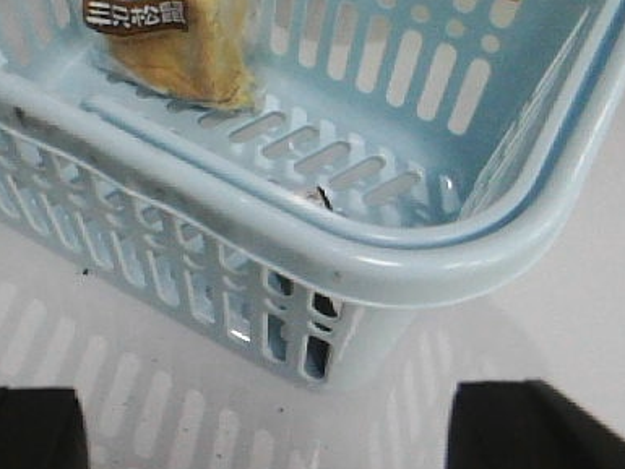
Relative to the camera, pixel <396, 307> sits at a depth of 0.229 m.
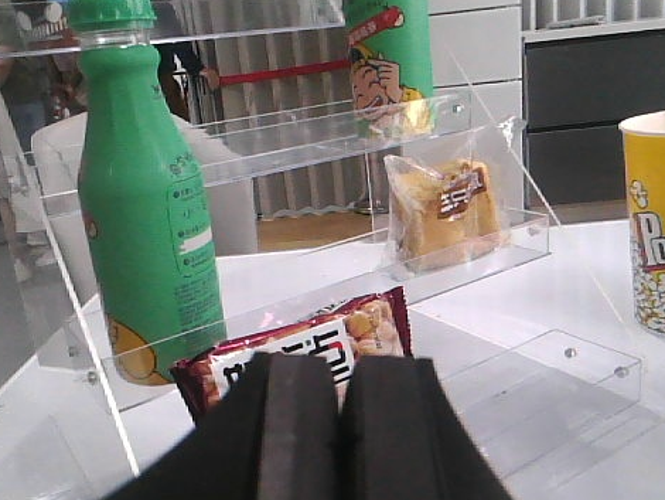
Relative to the camera, the green bottle at <145, 193> sits at a depth of 0.357 m.
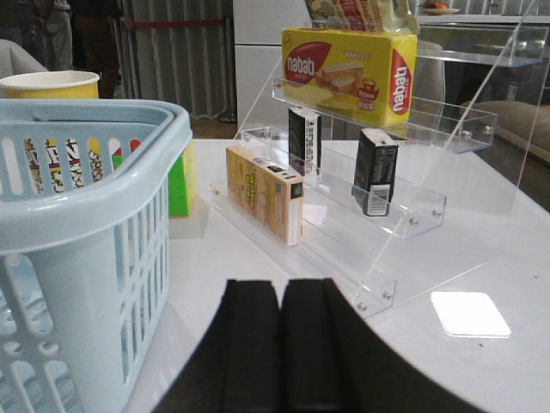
Relative to the camera, the yellow carton at <264, 194> sits at a depth of 0.518 m.
